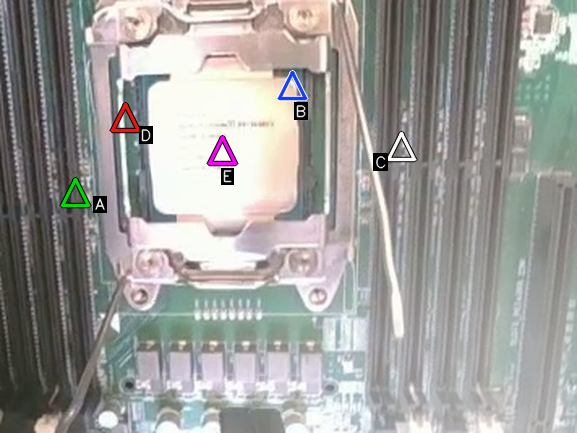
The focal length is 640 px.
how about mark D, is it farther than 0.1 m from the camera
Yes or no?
yes
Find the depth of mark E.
0.186 m
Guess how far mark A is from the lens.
0.191 m
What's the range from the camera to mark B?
0.183 m
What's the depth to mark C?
0.192 m
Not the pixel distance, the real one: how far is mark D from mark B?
0.050 m
